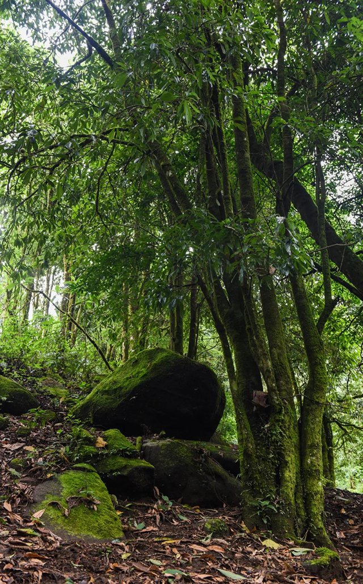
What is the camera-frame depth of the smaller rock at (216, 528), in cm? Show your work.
Edges: (203, 528), (229, 528)
True size across the view ≈ 22.6 cm
Size in the image = 229 - 203 = 26 px
Focal length ≈ 400 px
Depth = focal length * true size / size in the image = 400 * 22.6 / 26 = 347.7 cm
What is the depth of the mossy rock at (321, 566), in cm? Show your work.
Edges: (303, 564), (341, 565)
True size across the view ≈ 28.7 cm
Size in the image = sqrt((341 - 303)^2 + (565 - 564)^2) = 38 px
Depth = focal length * true size / size in the image = 400 * 28.7 / 38 = 302.1 cm
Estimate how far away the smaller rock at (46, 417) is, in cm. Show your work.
Edges: (37, 417), (56, 417)
True size across the view ≈ 25.8 cm
Size in the image = 56 - 37 = 19 px
Depth = focal length * true size / size in the image = 400 * 25.8 / 19 = 543.2 cm
